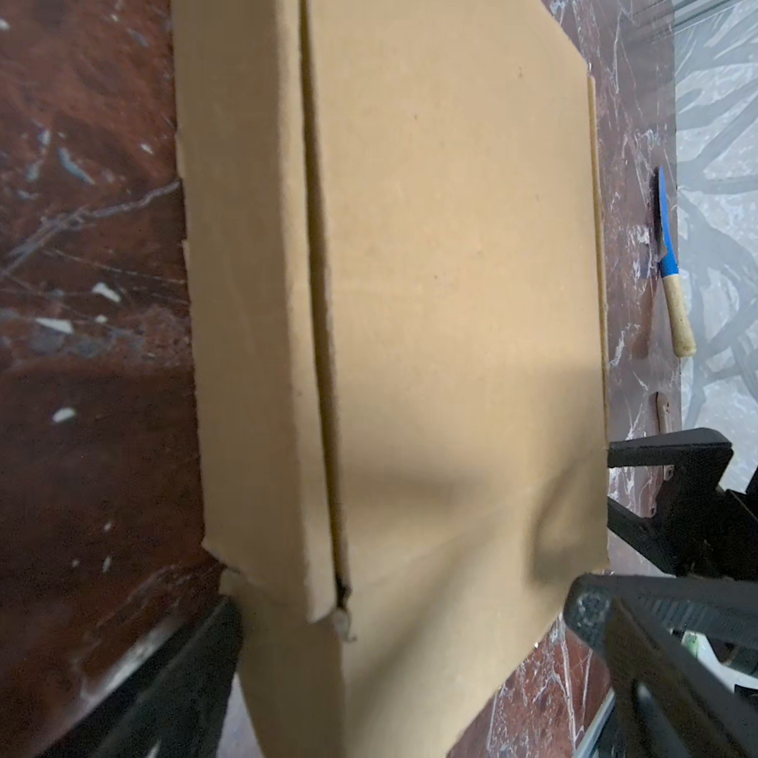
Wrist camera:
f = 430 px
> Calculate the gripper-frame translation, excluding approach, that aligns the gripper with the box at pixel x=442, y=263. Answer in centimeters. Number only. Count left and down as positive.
-0.6, -6.5
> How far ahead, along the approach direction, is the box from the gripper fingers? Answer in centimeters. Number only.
4.1
